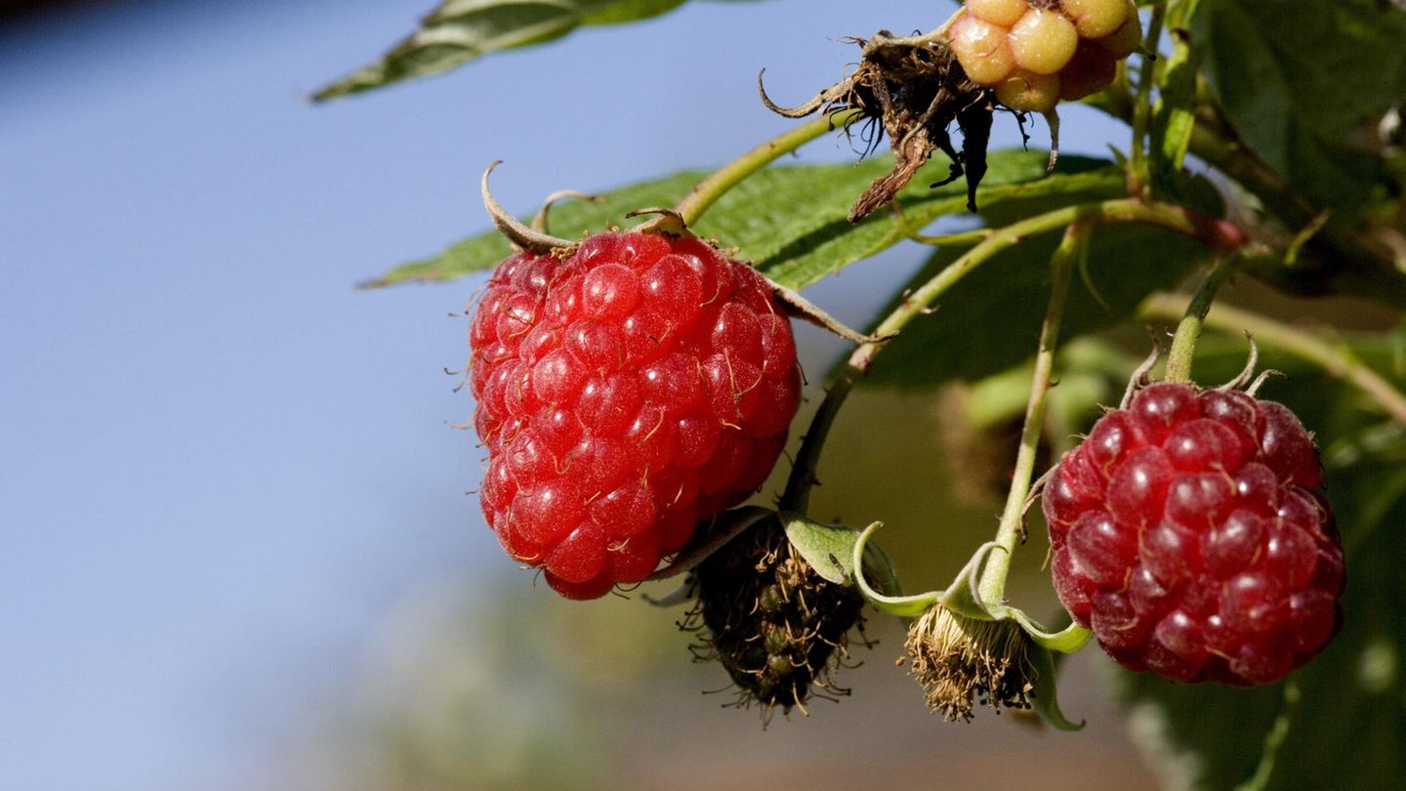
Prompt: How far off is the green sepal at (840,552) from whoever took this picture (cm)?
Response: 12.1 centimetres

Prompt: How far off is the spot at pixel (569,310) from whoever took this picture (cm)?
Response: 12.0 centimetres

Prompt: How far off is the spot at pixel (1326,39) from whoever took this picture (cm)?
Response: 13.8 centimetres

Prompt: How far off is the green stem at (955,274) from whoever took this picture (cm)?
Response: 12.9 centimetres

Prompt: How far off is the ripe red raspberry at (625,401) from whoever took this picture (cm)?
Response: 11.7 centimetres

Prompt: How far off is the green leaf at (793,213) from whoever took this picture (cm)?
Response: 14.3 centimetres

